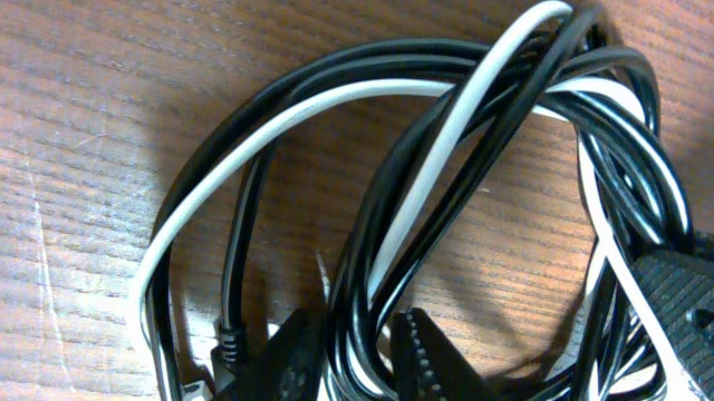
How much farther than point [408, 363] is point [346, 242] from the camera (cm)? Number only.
2.3
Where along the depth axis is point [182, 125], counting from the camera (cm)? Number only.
7.6
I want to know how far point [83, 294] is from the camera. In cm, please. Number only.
8.4
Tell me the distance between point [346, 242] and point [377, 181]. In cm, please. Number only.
2.1
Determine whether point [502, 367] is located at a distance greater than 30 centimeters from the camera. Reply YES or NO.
NO.
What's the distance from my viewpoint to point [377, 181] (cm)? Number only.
7.7
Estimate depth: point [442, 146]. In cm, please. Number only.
7.0
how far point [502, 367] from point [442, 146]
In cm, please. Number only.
8.5
